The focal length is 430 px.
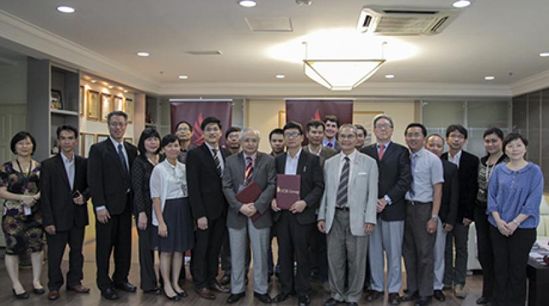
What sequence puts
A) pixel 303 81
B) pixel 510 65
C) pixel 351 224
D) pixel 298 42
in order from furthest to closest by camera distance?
pixel 303 81 → pixel 510 65 → pixel 298 42 → pixel 351 224

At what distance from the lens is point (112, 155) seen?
4000 millimetres

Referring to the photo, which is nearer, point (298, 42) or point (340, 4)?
point (340, 4)

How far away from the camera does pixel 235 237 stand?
391 centimetres

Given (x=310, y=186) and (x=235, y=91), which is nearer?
(x=310, y=186)

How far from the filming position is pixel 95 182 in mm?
3924

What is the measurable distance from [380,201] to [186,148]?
7.77 feet

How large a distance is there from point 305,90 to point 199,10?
4.82 meters

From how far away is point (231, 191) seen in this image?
3811 mm

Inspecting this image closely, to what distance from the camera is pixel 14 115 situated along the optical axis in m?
5.86

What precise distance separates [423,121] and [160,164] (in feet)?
22.5

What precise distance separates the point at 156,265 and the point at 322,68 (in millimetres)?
3339

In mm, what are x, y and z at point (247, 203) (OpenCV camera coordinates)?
(-240, 448, 3766)

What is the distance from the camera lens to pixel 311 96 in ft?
29.2

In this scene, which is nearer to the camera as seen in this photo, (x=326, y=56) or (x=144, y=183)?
(x=144, y=183)

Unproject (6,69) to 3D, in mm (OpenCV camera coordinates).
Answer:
(-3635, -1132, 5805)

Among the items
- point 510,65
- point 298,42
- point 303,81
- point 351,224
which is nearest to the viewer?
point 351,224

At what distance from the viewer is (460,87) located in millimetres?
8742

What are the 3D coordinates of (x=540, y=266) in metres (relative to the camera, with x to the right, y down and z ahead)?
(2.21, 0.94, 3.56)

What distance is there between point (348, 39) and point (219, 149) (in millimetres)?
2270

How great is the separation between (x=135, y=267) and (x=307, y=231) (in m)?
2.57

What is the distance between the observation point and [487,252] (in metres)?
3.89

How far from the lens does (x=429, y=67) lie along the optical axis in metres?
6.97
